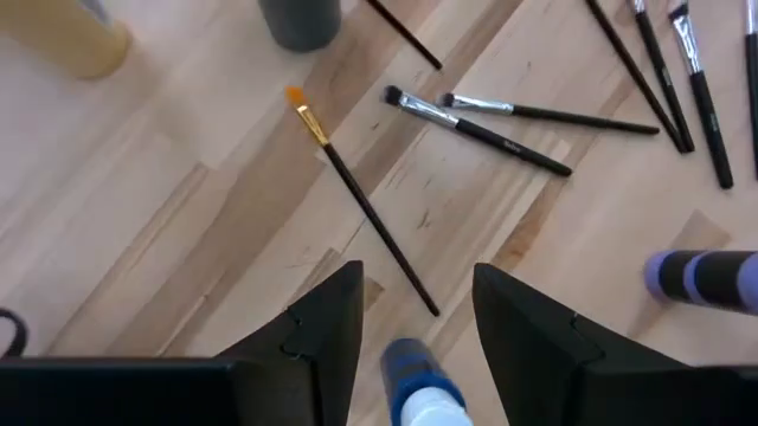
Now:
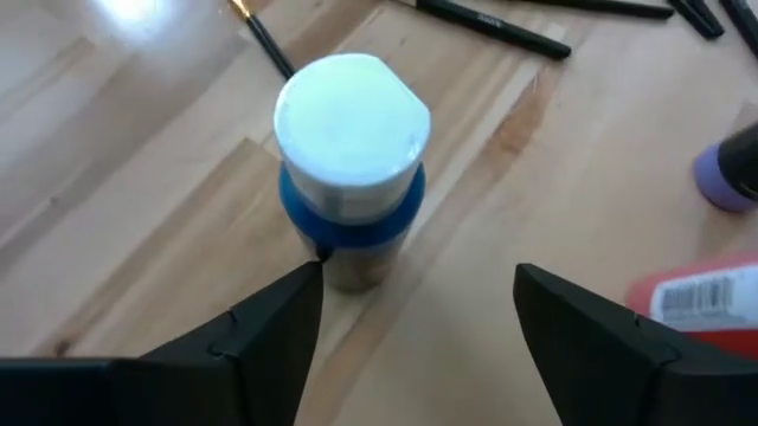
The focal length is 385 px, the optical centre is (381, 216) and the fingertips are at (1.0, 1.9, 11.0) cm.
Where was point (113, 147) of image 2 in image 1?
[237, 254]
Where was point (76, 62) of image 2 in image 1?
[199, 186]
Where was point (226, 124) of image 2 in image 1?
[316, 237]
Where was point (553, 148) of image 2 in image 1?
[548, 253]
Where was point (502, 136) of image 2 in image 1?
[512, 243]
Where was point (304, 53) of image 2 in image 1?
[368, 173]
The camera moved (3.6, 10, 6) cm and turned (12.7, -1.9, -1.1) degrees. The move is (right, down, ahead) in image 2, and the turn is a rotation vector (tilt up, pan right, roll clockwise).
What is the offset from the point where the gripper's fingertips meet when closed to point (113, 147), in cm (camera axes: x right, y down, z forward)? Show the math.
Match in image 1: (237, 254)
Lens distortion: small
Without the rotation = (237, 254) rotated by (-12.7, 1.9, 1.1) degrees = (243, 340)
Disparity in y = 340 - 147 = 193 px
Pixels from centre = 340 - 216 = 124 px
Depth = (focal length * move down - pixels from centre * move ahead) / disparity = (385 * 10 - 124 * 6) / 193 = (3850 - 744) / 193 = 3106 / 193 = 16.1 cm
Right of the camera: about -11.4 cm
Down from the camera: about -2.9 cm
From the fingertips = (right, down, depth) - fingertips = (-11.4, -2.9, 16.1) - (1.0, 1.9, 11.0) = (-12.4, -4.8, 5.1) cm
Is that point where the fingertips would close? no
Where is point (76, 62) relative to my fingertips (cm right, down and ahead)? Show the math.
Match in image 1: (199, 186)
Lens distortion: small
Without the rotation = (199, 186) rotated by (-12.7, 1.9, 1.1) degrees = (213, 268)
Disparity in y = 268 - 62 = 206 px
Pixels from centre = 268 - 216 = 52 px
Depth = (focal length * move down - pixels from centre * move ahead) / disparity = (385 * 10 - 52 * 6) / 206 = (3850 - 312) / 206 = 3538 / 206 = 17.2 cm
Right of the camera: about -13.8 cm
Down from the camera: about -7.0 cm
From the fingertips = (right, down, depth) - fingertips = (-13.8, -7.0, 17.2) - (1.0, 1.9, 11.0) = (-14.8, -8.9, 6.2) cm
Is that point where the fingertips would close? no
